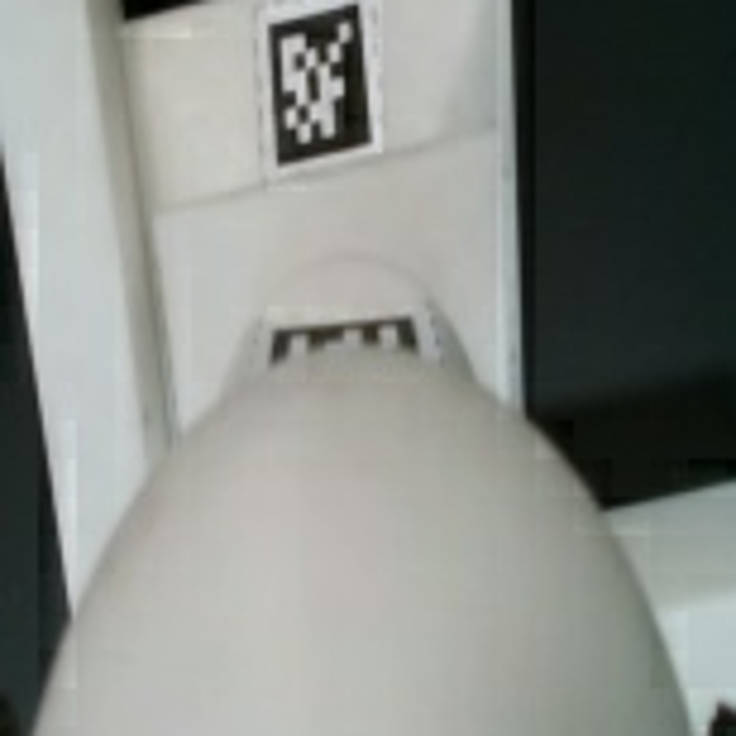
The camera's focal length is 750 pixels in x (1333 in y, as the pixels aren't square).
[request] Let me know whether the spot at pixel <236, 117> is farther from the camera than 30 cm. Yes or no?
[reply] No
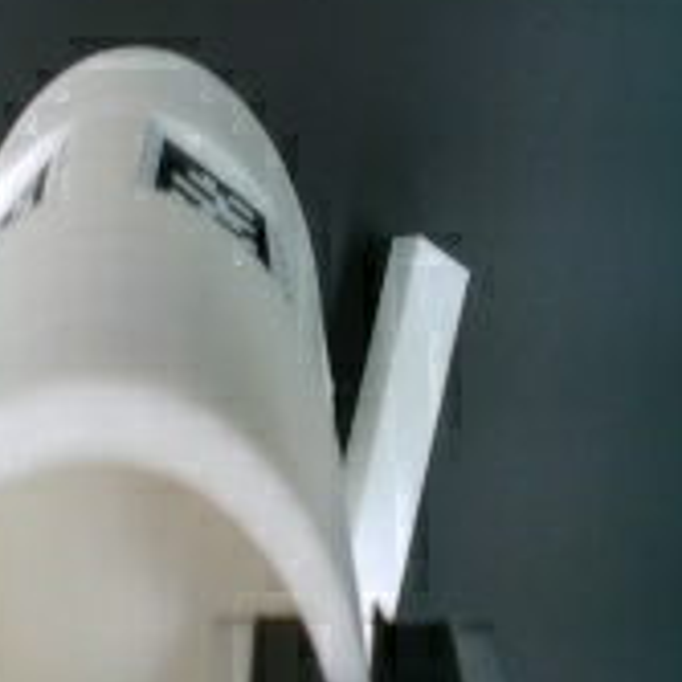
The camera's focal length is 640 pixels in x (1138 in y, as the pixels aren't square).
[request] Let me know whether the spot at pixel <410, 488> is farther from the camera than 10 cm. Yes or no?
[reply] Yes
